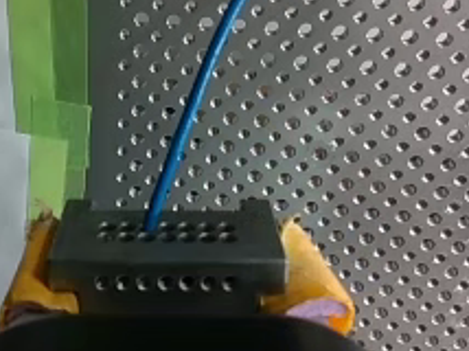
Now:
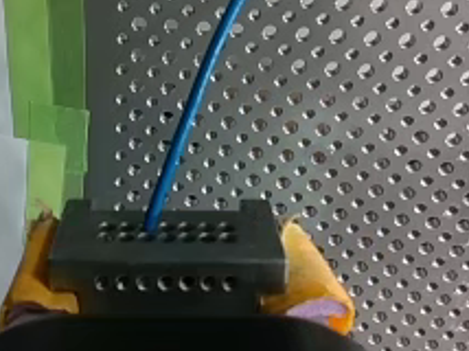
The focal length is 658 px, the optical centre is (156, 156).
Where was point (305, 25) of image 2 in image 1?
[308, 20]
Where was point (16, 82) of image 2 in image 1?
[18, 77]
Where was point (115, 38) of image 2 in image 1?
[117, 33]
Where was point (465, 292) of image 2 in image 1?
[466, 289]
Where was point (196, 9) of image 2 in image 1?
[198, 5]
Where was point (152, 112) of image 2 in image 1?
[154, 108]
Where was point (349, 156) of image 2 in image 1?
[351, 152]
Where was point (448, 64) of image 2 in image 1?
[450, 61]
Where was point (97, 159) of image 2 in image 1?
[99, 154]
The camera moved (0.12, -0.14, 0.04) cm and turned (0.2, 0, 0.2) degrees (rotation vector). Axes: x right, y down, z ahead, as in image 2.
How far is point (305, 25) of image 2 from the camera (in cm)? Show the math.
Match in image 1: (308, 20)
Lens distortion: small
Without the rotation = (308, 20) rotated by (-0.2, 0, -0.2) degrees = (307, 22)
Parallax in y = 22 - 25 = -3 px, too small to triangulate
Depth by eye ≈ 39.5 cm
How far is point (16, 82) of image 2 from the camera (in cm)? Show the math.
Match in image 1: (18, 77)
Lens distortion: small
Without the rotation = (18, 77) rotated by (-0.2, 0, -0.2) degrees = (18, 80)
Parallax in x = 18 - 16 = 2 px, too small to triangulate
Depth by eye ≈ 42.9 cm
